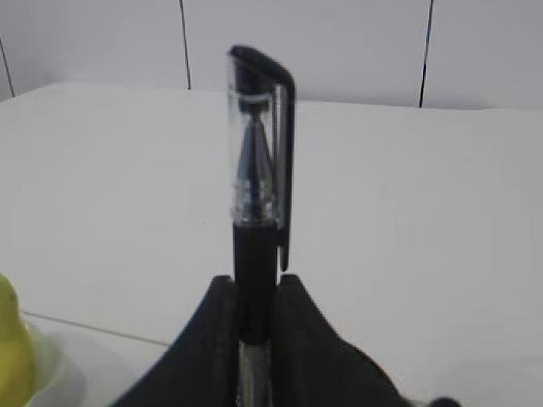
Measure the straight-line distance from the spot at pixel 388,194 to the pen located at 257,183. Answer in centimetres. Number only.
43.4

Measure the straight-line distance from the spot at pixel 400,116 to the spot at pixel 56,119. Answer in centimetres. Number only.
52.1

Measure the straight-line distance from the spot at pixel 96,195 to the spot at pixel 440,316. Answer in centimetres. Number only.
36.1

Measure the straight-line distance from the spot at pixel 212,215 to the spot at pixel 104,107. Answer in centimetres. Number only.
42.5

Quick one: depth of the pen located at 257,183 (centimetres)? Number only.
10.5

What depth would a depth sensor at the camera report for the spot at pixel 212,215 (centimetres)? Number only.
49.0

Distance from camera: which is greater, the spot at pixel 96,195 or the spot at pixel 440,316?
spot at pixel 96,195

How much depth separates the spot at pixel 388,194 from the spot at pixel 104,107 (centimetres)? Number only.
29.6

